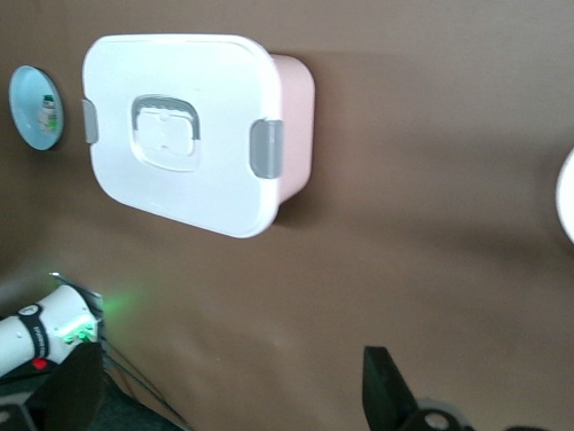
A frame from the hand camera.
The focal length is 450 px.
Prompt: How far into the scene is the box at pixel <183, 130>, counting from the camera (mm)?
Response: 545

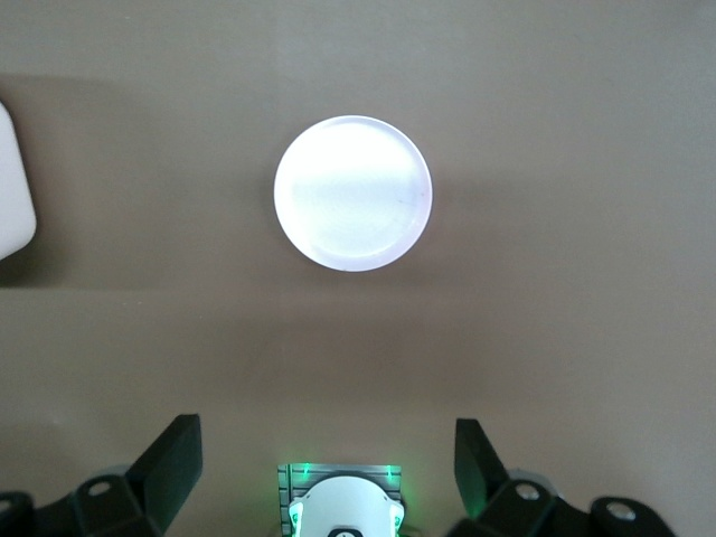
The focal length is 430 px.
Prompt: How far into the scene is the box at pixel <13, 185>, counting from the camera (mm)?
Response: 486

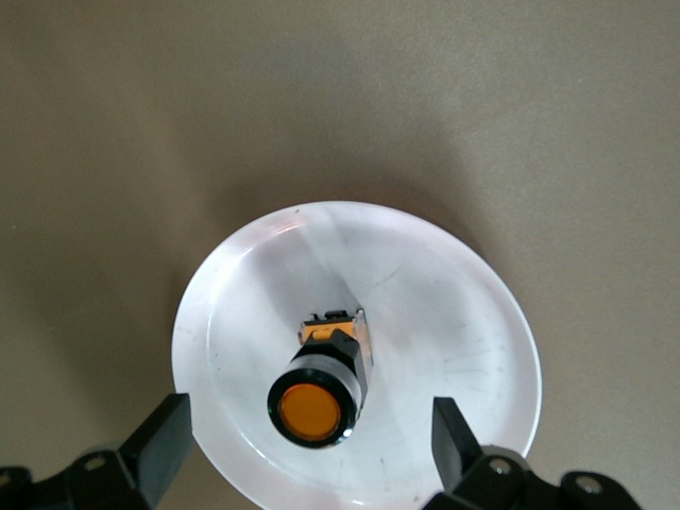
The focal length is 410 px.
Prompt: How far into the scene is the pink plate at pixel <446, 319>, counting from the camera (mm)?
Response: 204

